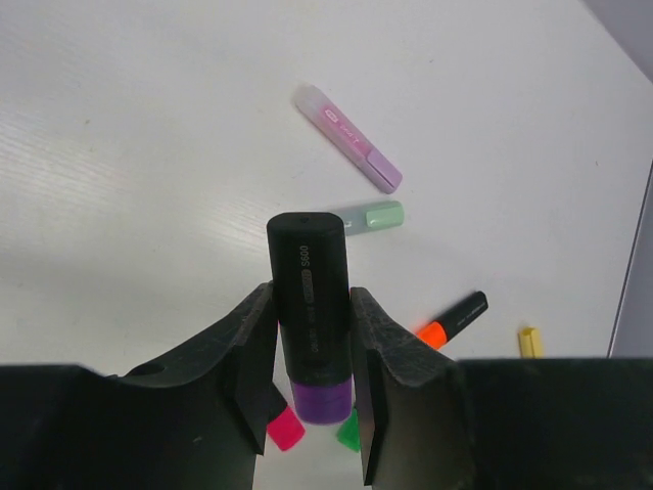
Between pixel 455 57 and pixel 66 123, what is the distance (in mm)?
352

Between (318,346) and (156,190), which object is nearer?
(318,346)

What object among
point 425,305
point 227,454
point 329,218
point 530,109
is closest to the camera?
point 227,454

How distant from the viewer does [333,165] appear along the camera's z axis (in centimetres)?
34.6

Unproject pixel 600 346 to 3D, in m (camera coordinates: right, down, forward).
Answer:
(0.397, 0.147, 0.568)

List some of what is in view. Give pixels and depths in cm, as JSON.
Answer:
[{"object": "black pen", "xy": [309, 296], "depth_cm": 13.3}, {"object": "pale pink pen", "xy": [345, 137], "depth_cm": 33.7}]

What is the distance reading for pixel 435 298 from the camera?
1.351 ft

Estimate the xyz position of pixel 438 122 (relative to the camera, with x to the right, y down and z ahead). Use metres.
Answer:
(0.113, -0.123, 0.400)

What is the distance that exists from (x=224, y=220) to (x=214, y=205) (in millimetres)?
14

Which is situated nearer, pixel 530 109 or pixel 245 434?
pixel 245 434

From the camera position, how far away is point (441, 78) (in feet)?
1.308

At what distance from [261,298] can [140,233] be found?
0.186 m

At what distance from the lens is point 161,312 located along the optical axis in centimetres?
28.7

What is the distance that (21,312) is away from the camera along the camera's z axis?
0.814ft

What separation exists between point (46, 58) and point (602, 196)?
0.635 metres

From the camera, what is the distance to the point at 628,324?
2.058 ft

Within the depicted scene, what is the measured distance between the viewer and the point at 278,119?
32.0 cm

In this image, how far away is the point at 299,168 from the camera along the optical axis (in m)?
0.331
